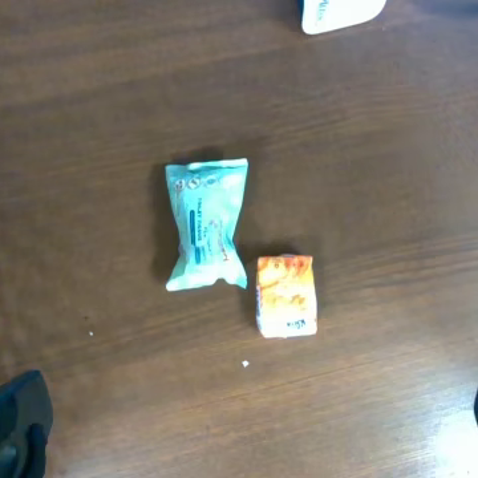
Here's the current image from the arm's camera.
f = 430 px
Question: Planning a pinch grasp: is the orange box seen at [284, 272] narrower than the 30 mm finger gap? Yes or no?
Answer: No

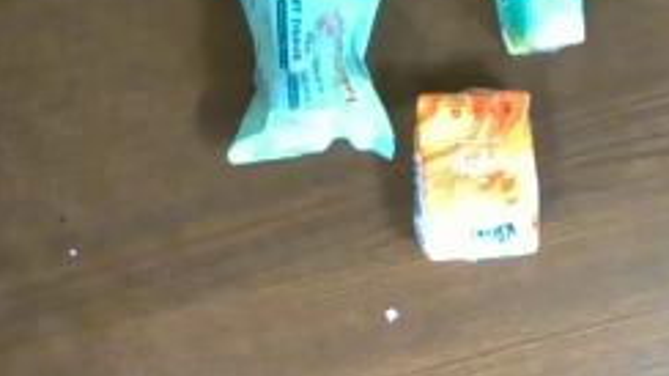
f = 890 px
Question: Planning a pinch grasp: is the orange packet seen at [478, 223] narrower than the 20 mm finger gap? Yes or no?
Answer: No

